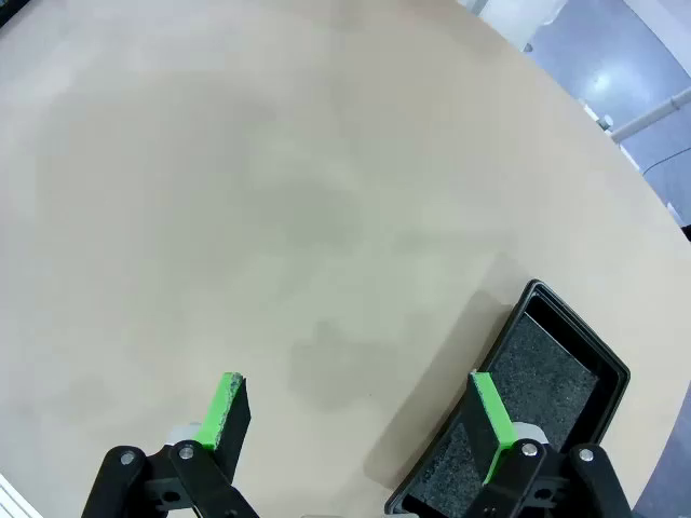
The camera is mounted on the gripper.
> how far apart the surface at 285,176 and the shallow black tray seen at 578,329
approximately 0.242 m
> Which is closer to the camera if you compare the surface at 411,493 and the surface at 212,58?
the surface at 411,493
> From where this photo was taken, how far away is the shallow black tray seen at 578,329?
approximately 0.255 m
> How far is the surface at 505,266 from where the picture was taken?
approximately 0.276 m
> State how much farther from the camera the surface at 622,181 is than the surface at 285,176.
approximately 0.055 m
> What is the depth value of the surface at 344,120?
approximately 0.272 m
